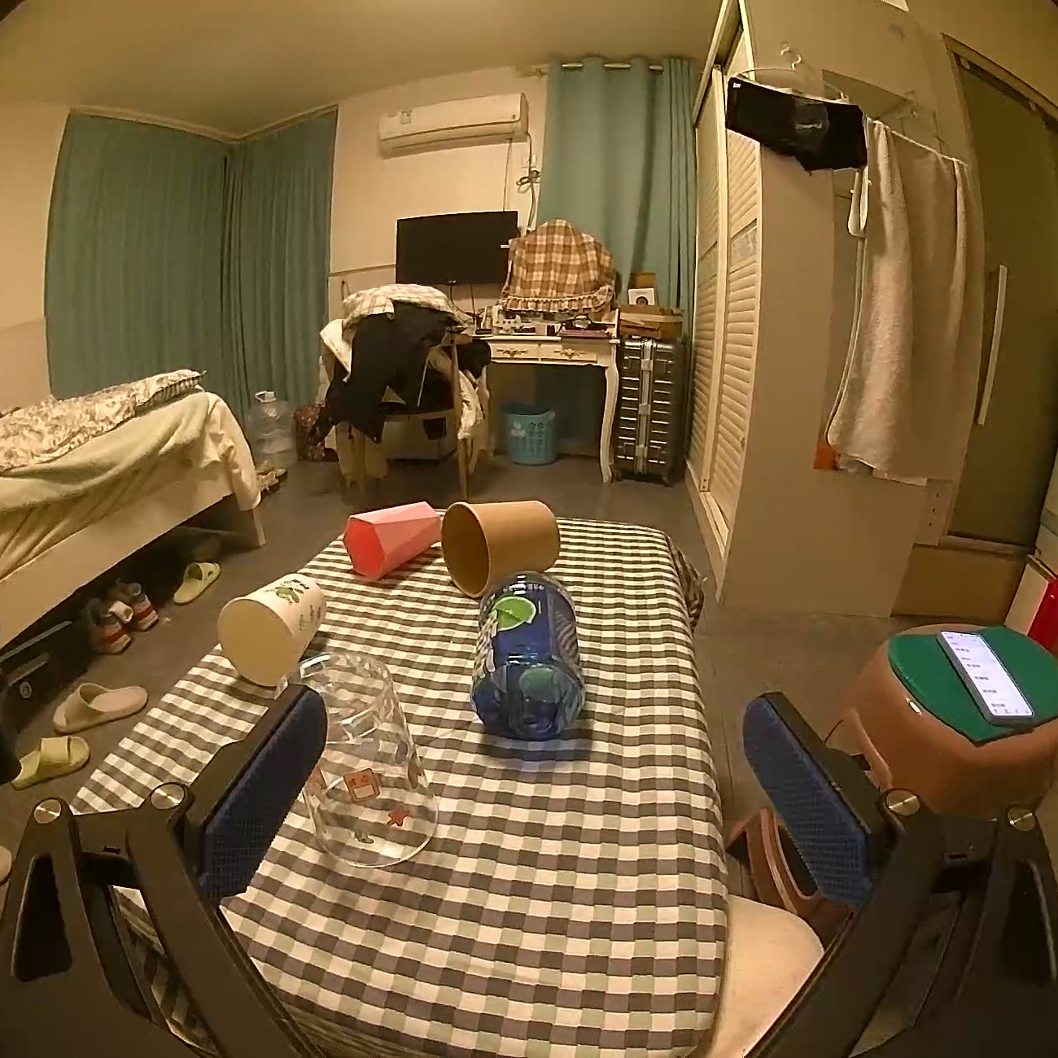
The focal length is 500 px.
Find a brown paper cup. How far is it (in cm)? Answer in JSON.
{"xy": [497, 542], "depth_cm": 43.0}
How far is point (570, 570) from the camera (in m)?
0.510
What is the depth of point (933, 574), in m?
1.222
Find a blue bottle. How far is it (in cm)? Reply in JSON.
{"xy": [530, 656], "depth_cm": 27.9}
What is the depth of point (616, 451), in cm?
242.5
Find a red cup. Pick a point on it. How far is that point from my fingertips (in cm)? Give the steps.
Where the fingertips would meet: at (541, 685), depth ~ 12.9 cm
Red cup: at (387, 538), depth ~ 47.2 cm
Forward = object depth - fingertip depth = 47.2 - 12.9 = 34.3 cm
Right of the fingertips ~ -14.6 cm
Down from the fingertips ~ -4.5 cm
Total distance = sqrt(forward**2 + right**2 + down**2) = sqrt(34.3**2 + (-14.6)**2 + (-4.5)**2) = 37.5 cm
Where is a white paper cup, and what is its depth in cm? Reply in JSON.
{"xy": [273, 627], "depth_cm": 31.1}
